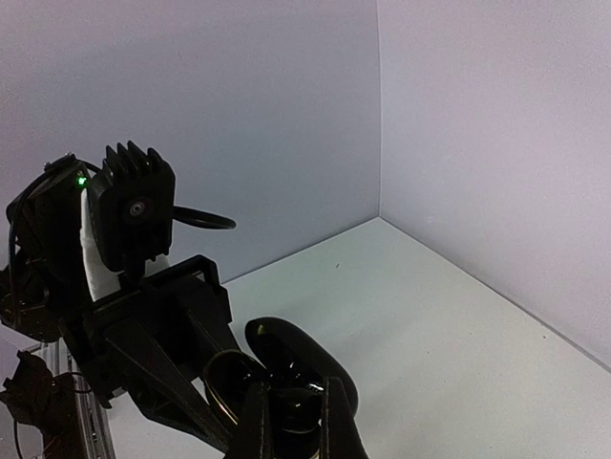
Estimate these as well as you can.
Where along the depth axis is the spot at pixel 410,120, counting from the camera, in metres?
0.627
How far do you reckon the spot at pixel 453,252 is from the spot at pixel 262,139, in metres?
0.459
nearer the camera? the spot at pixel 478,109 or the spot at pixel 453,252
spot at pixel 478,109
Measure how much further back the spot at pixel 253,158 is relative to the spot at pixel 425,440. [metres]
0.227
